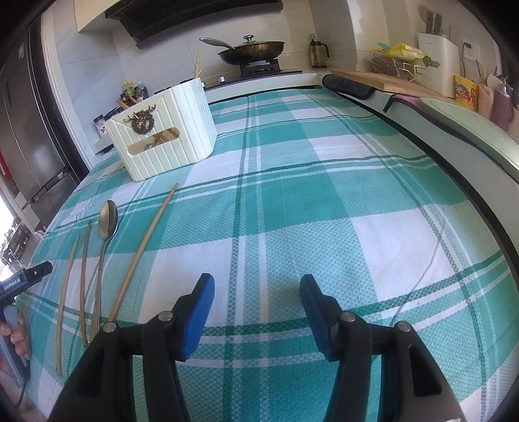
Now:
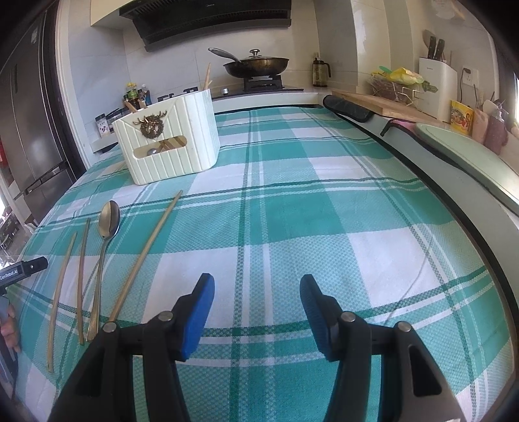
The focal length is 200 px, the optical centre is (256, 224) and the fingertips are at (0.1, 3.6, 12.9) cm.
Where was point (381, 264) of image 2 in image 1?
[389, 251]
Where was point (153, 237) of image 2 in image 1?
[149, 233]
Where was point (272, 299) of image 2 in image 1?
[268, 294]
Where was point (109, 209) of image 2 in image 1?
[107, 209]
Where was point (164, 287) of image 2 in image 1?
[159, 284]
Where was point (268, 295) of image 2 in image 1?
[263, 290]
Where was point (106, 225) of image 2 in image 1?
[105, 225]
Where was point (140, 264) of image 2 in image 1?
[136, 262]
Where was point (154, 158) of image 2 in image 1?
[149, 153]
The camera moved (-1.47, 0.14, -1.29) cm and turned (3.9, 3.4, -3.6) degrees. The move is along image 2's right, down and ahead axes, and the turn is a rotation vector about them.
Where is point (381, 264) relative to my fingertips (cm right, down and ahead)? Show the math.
Same point in image 1: (389, 251)
Lens distortion: too large to triangulate
Depth by eye ≈ 14.3 cm
Right of the camera ≈ 10.6 cm
Down from the camera ≈ 3.4 cm
From the fingertips = (right, down, depth) - fingertips = (10.6, 3.4, 14.3) - (0.1, 3.6, 12.9) = (10.5, -0.2, 1.4) cm
Between the fingers? no
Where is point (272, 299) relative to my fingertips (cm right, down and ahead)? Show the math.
Same point in image 1: (268, 294)
Lens distortion: small
Without the rotation = (268, 294) rotated by (-3.9, -3.4, 3.6) degrees = (251, 310)
Shift in x = 251 - 272 = -21 px
Pixels from centre = 251 - 256 = -5 px
Depth = (focal length × move right - pixels from centre × move ahead) / shift = (200 × (-1.47) - (-5) × (-1.29)) / (-21) = (-294 - 6.45) / (-21) = -300.45 / (-21) = 14.3 cm
Right of the camera ≈ 1.2 cm
Down from the camera ≈ 5.6 cm
From the fingertips = (right, down, depth) - fingertips = (1.2, 5.6, 14.3) - (0.1, 3.6, 12.9) = (1.1, 2.0, 1.4) cm
Between the fingers? no
